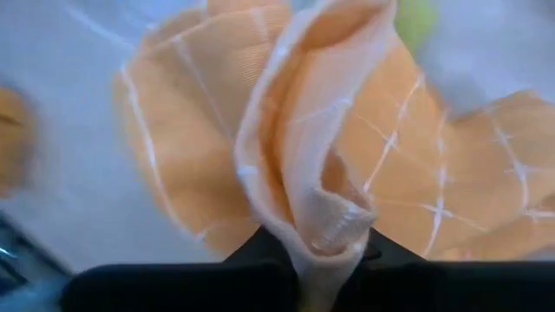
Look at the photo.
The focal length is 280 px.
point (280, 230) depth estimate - 2.9 inches.
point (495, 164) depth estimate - 9.8 inches.
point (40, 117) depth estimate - 16.3 inches.
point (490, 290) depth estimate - 1.4 inches.
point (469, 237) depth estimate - 9.8 inches.
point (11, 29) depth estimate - 16.0 inches.
